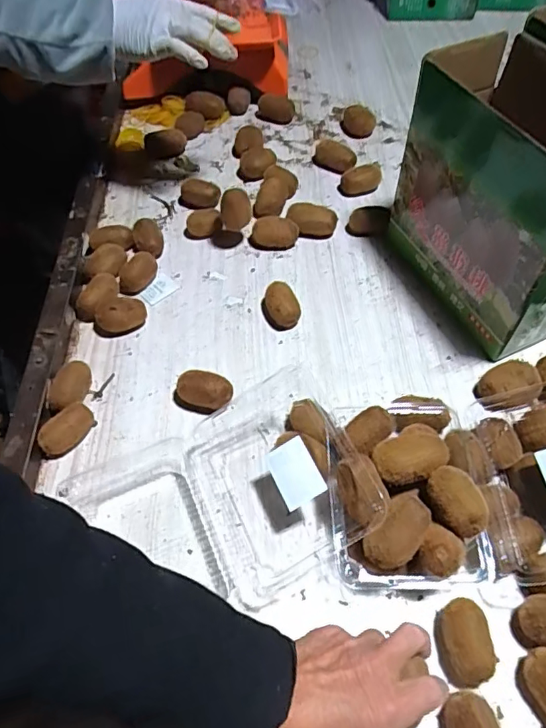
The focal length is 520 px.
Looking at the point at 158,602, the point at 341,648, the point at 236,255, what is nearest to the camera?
the point at 158,602

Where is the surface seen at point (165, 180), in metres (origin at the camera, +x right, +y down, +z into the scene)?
(-0.206, -0.354, 0.994)

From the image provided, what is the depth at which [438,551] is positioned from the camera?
1.382ft

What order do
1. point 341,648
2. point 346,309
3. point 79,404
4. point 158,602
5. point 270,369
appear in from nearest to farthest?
point 158,602, point 341,648, point 79,404, point 270,369, point 346,309

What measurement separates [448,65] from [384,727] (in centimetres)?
69.3

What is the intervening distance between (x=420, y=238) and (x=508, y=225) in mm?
169

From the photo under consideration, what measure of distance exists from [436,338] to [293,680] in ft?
1.481

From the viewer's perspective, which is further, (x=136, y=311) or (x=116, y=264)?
(x=116, y=264)

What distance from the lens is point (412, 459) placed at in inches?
18.60

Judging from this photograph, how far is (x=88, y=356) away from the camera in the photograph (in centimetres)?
65.7

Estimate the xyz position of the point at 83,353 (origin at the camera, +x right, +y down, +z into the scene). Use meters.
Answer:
(-0.242, -0.013, 0.661)

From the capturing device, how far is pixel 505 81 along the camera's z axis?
0.683 metres

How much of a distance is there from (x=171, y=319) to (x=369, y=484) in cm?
36.3

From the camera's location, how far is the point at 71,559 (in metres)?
0.304

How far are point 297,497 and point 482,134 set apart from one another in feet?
2.192

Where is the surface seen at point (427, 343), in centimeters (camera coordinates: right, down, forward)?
(19.8, -2.6, 66.2)

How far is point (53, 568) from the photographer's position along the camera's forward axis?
28.8 cm

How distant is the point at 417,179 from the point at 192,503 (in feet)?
1.647

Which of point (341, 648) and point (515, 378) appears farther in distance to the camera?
point (515, 378)

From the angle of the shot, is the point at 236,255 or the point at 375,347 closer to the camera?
the point at 375,347

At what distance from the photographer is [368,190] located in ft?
2.964

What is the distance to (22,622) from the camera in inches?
10.94

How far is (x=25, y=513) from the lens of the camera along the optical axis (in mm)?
290
